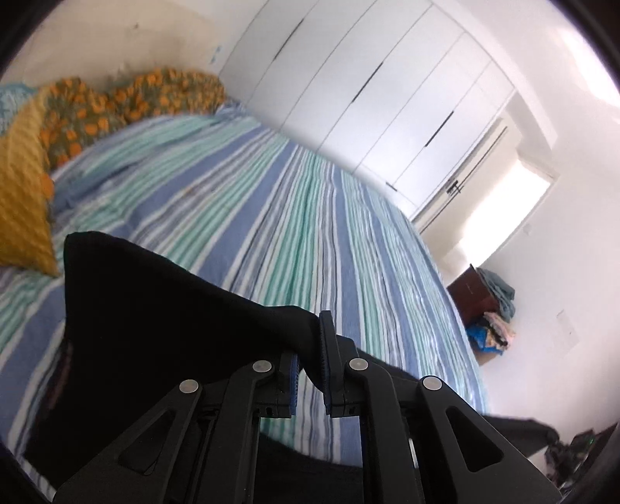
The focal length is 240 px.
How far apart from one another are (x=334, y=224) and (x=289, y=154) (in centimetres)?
51.2

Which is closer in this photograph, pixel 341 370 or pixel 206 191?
pixel 341 370

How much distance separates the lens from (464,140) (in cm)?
172.3

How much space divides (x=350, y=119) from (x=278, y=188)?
1.421 m

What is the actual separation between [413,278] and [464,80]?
6.582 ft

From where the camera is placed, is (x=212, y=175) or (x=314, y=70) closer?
(x=212, y=175)

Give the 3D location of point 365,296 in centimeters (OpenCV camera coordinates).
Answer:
(15.5, 10.4, 62.9)

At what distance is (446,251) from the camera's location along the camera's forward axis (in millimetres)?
2847

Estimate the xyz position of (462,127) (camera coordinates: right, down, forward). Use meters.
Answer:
(1.442, -1.222, 1.646)

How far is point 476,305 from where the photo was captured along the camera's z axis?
1.595 m

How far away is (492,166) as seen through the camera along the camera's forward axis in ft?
6.614

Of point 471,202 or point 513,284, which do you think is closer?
point 513,284

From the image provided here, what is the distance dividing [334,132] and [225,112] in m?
1.143

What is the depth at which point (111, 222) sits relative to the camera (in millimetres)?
332

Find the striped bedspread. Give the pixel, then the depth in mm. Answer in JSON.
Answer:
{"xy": [271, 202], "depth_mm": 703}

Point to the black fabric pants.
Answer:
[162, 310]

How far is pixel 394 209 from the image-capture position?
1.521 meters

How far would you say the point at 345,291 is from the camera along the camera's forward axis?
0.595m

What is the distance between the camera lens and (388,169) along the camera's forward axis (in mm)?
2014
